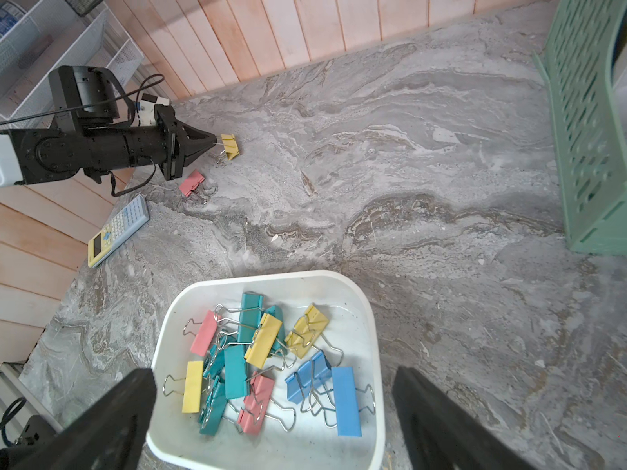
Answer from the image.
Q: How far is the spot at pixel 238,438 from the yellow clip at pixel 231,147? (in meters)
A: 0.431
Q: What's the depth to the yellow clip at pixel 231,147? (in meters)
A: 0.492
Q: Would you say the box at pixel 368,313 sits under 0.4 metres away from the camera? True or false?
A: True
